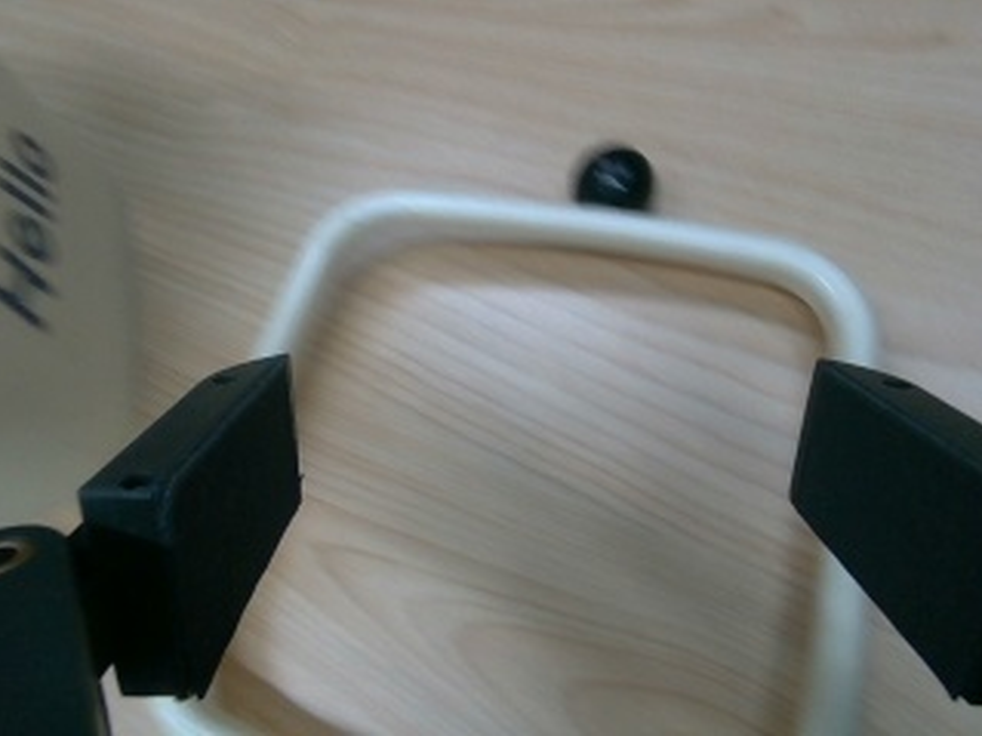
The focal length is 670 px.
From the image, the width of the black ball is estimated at 19 mm.
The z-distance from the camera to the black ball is 191 mm.
